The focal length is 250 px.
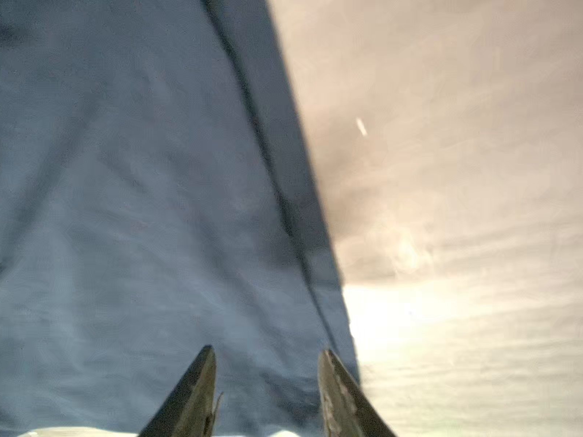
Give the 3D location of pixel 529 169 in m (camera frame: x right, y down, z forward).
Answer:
(0.086, -0.017, 0.098)

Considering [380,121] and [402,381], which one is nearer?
[380,121]

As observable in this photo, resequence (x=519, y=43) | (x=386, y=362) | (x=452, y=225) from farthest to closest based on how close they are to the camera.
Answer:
(x=386, y=362) → (x=452, y=225) → (x=519, y=43)

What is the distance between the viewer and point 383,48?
0.093m

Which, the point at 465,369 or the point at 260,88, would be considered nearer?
the point at 260,88

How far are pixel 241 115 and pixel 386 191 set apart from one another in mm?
69

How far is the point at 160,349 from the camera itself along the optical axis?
0.153 m

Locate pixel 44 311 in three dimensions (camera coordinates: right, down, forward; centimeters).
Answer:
(-17.3, 6.1, 15.5)

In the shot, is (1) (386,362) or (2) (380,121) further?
(1) (386,362)

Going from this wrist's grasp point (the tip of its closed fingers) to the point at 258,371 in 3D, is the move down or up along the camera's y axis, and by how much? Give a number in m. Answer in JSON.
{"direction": "down", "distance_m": 0.037}

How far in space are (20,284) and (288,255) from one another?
7.40 inches

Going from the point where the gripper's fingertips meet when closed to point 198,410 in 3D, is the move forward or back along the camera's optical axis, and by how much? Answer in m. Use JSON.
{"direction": "back", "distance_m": 0.019}

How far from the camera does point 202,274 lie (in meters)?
0.131

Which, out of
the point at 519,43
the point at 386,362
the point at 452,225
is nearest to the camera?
the point at 519,43

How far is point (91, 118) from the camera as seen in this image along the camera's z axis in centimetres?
11.5

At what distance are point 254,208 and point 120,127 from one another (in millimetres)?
77

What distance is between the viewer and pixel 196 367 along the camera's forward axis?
0.082 m

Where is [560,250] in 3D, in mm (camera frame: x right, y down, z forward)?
(103, 11, 105)

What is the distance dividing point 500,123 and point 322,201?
2.67 inches

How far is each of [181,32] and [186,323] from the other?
5.56 inches

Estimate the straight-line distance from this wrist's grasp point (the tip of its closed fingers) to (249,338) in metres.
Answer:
0.052

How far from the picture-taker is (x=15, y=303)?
15.8cm

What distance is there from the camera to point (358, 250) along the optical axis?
0.118 meters

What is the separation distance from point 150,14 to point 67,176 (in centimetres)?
9.2

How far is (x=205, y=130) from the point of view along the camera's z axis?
109 mm

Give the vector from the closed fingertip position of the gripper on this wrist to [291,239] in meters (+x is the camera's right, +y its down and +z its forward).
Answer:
(0.009, -0.041, 0.027)

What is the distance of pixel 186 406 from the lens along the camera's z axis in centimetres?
6.7
